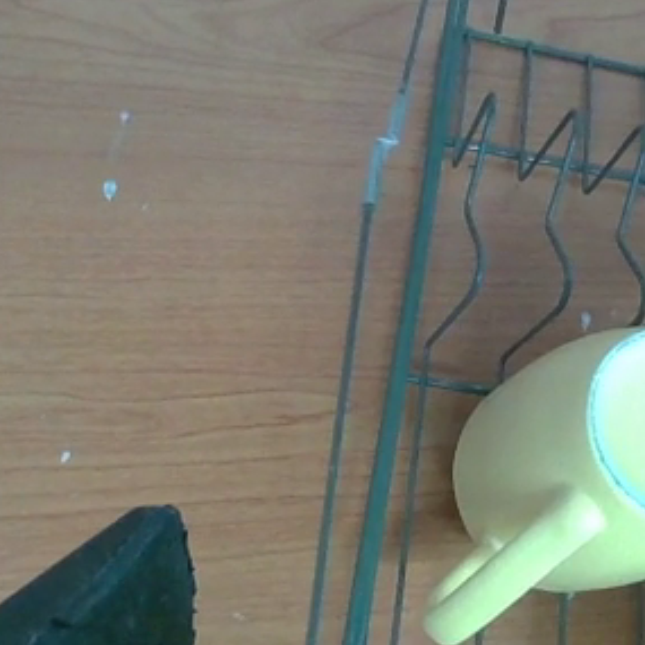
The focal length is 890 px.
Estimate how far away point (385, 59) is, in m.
0.41
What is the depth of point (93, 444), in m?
0.33
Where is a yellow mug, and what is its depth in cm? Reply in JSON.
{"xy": [628, 458], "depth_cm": 23.9}
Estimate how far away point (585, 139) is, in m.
0.41
